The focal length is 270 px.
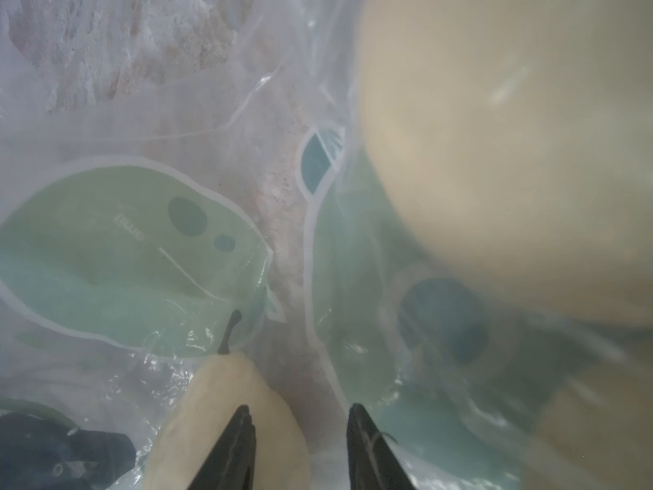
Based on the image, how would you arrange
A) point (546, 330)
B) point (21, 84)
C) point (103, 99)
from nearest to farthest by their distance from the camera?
1. point (546, 330)
2. point (103, 99)
3. point (21, 84)

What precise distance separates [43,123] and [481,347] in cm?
35.5

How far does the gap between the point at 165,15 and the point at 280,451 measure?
20.4 cm

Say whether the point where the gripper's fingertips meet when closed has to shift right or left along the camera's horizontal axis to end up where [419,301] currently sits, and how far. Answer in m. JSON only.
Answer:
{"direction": "right", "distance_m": 0.042}

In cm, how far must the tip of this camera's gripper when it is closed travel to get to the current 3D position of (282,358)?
4.2

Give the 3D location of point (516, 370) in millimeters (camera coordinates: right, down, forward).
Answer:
(60, 37, 92)

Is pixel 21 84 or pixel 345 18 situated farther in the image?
pixel 21 84

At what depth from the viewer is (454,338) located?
0.099 m

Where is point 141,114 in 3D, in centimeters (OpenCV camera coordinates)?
(-11.4, -7.5, 16.2)

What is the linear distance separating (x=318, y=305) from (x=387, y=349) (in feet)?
0.107

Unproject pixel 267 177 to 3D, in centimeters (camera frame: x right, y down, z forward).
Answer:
(-2.8, -2.8, 12.5)

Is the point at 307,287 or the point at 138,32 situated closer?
the point at 307,287

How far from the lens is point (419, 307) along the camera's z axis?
102 millimetres

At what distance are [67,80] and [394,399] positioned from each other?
0.979 feet

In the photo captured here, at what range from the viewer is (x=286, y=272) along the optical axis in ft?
0.414

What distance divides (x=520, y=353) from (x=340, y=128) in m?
0.093

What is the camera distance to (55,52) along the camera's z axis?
0.660ft

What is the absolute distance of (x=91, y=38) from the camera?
0.177 meters

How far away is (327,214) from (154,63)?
5.29 inches

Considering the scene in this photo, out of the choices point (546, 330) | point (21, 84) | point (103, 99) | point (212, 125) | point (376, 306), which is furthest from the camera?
point (21, 84)

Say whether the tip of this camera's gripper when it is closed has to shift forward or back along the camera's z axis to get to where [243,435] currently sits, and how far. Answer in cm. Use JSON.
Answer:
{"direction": "back", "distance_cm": 2.0}

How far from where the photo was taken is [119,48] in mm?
165

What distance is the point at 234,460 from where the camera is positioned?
63 mm

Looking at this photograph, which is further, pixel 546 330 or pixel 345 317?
pixel 345 317

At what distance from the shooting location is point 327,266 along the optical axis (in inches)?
4.59

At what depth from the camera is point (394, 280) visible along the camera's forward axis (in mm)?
105

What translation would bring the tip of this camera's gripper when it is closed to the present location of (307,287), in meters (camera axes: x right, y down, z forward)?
(0.000, -0.037, 0.030)
